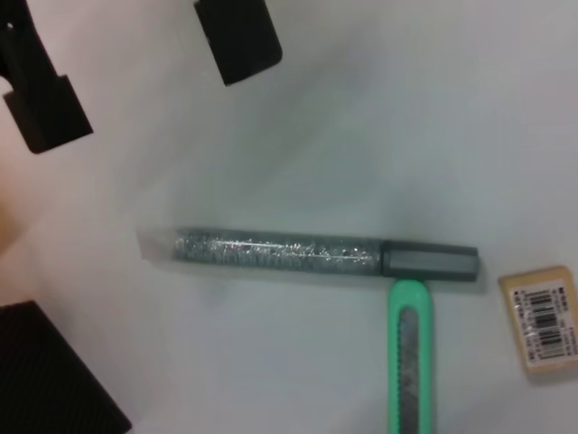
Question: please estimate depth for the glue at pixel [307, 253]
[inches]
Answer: 8.0 in

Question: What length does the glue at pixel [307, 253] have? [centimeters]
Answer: 13.5 cm

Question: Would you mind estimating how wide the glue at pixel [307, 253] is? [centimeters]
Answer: 1.4 cm

